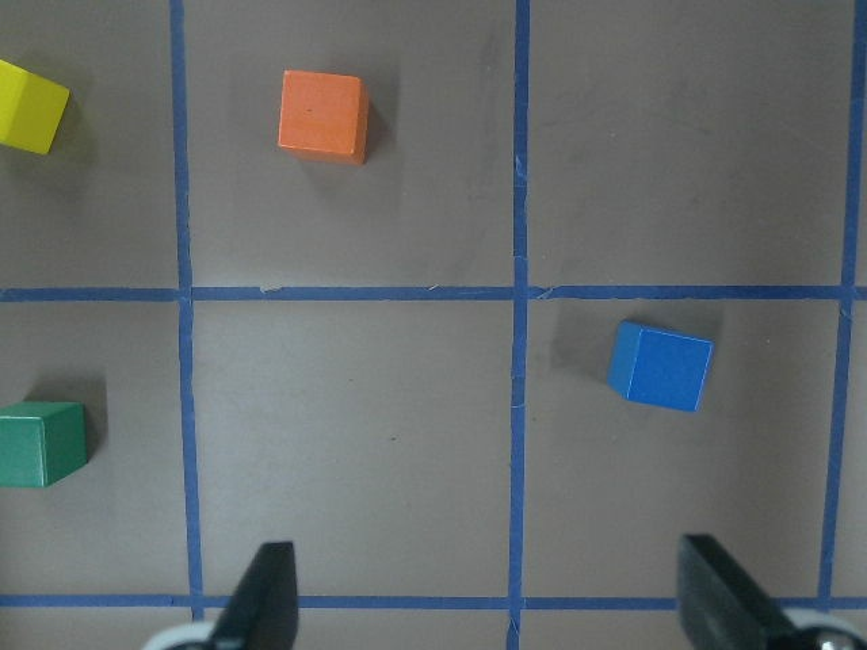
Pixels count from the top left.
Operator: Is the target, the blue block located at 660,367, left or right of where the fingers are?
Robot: Right
